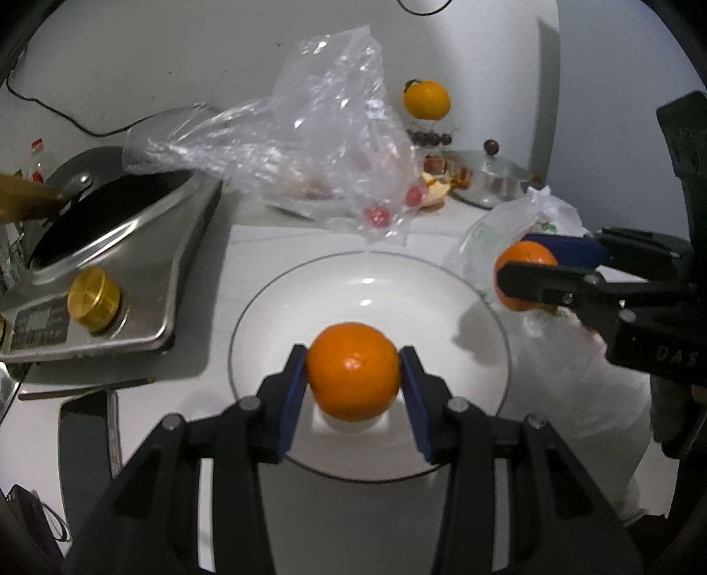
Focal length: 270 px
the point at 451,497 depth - 5cm
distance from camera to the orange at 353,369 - 10cm
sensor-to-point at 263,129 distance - 32cm
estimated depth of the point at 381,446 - 13cm
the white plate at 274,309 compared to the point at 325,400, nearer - The point at 325,400
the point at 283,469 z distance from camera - 12cm
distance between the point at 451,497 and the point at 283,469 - 12cm
